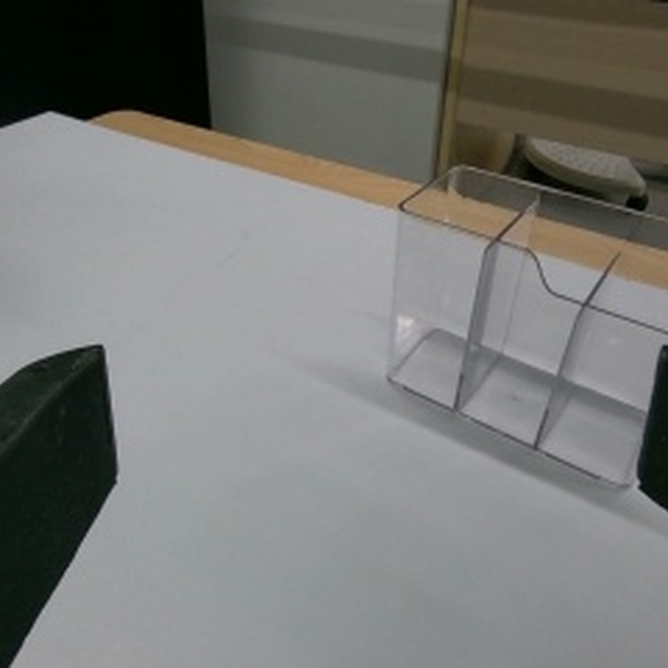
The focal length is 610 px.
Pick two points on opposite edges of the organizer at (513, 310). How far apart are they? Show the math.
Real size ~ 11.4 cm
Edge pixels: (515, 440), (579, 198)
Size in pixels = sqrt((579 - 515)**2 + (440 - 198)**2) = 250 px
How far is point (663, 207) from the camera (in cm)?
177.1
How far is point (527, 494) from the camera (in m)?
0.263
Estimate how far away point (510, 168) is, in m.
2.001
